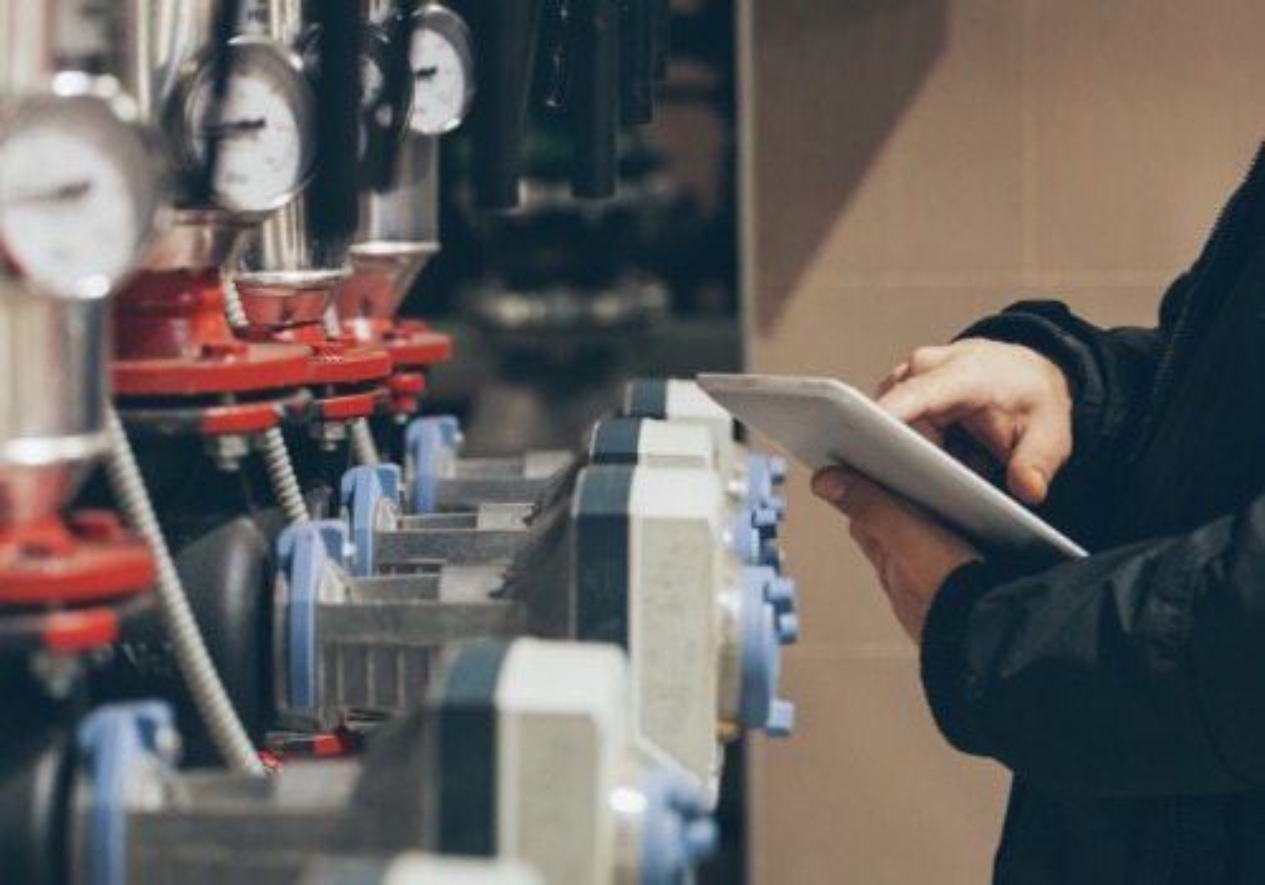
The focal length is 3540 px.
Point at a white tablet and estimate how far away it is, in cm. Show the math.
Location: (886, 458)
Edge pixels: (699, 378), (1084, 555)
Size in pixels = √((1084 - 699)² + (555 - 378)²) = 424 px
Physical size ≈ 25.9 cm
Depth = focal length × physical size / size in pixels = 3540 × 25.9 / 424 = 216.2 cm
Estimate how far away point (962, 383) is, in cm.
237.6
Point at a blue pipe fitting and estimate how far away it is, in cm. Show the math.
Location: (304, 600)
Edge pixels: (297, 711), (314, 522)
Size in pixels = √((314 - 297)² + (711 - 522)²) = 190 px
Physical size ≈ 10.6 cm
Depth = focal length × physical size / size in pixels = 3540 × 10.6 / 190 = 197.5 cm
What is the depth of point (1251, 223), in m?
2.271
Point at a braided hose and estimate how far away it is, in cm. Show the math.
Location: (178, 608)
Edge pixels: (107, 410), (244, 772)
Size in pixels = √((244 - 107)² + (772 - 410)²) = 387 px
Physical size ≈ 20.5 cm
Depth = focal length × physical size / size in pixels = 3540 × 20.5 / 387 = 187.5 cm
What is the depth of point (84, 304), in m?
1.697
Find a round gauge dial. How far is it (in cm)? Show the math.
Location: (254, 127)
Edge pixels: (251, 211), (256, 39)
Size in pixels = √((256 - 251)² + (211 - 39)²) = 172 px
Physical size ≈ 9.4 cm
Depth = focal length × physical size / size in pixels = 3540 × 9.4 / 172 = 193.5 cm
